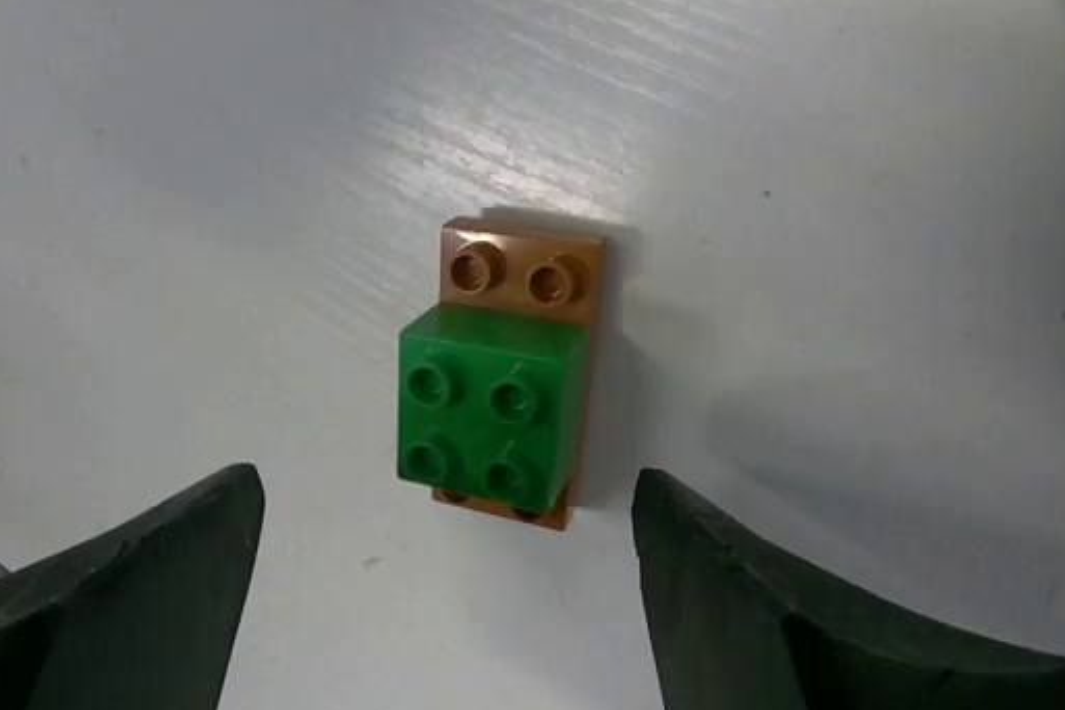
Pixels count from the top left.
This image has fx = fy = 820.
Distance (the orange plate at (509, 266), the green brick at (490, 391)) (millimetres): 27
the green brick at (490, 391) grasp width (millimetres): 36
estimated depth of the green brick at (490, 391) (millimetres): 152
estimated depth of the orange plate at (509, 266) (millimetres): 163
